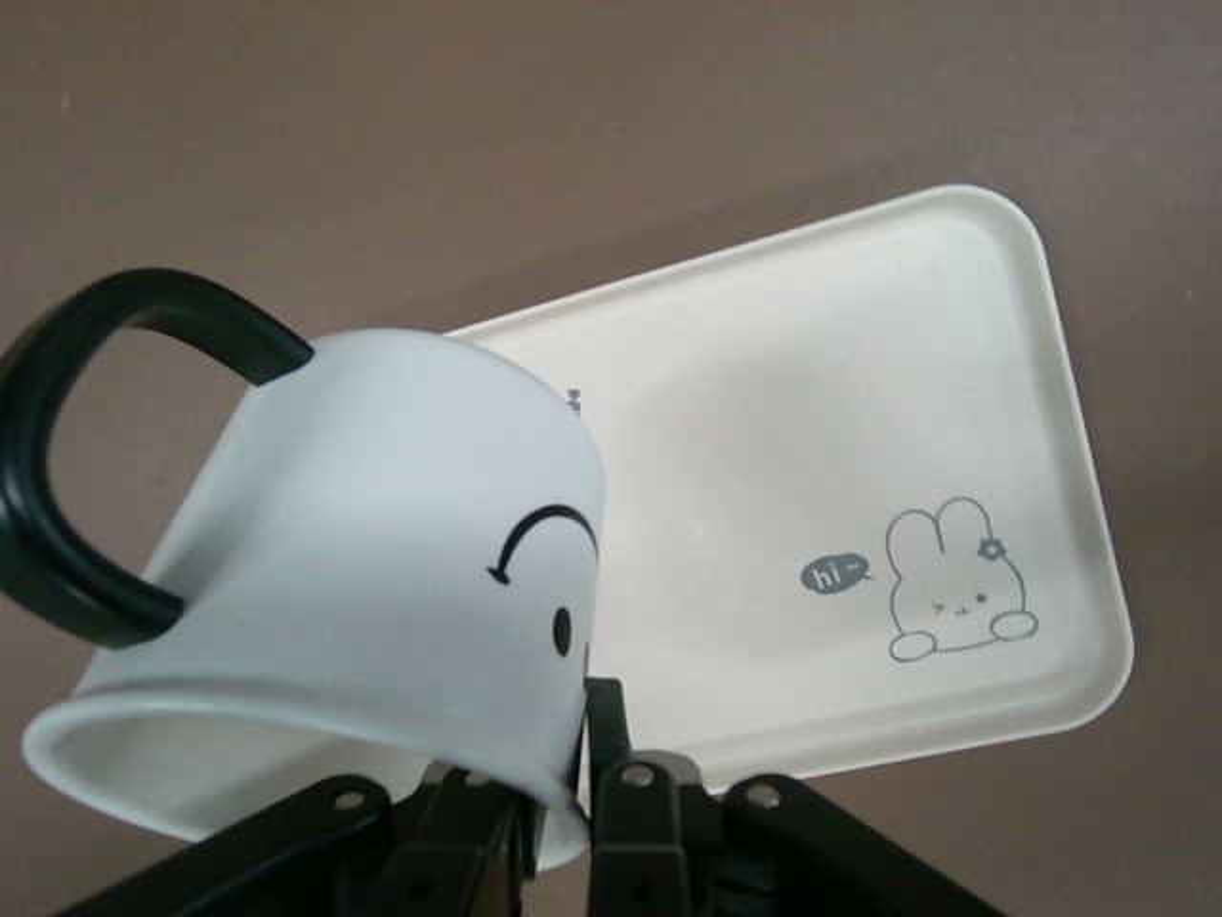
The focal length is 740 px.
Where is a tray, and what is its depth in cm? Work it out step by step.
Pixel: (860, 564)
Endpoints: (736, 249), (888, 762)
Span in pixels = sqrt((888 - 736)**2 + (762 - 249)**2) = 535 px
Actual span ~ 22.3 cm
Distance = focal length * actual span / span in pixels = 740 * 22.3 / 535 = 30.8 cm
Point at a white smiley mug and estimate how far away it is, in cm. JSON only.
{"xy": [363, 597], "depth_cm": 10.8}
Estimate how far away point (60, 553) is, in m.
0.090
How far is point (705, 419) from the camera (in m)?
0.313
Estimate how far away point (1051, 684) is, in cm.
30.3
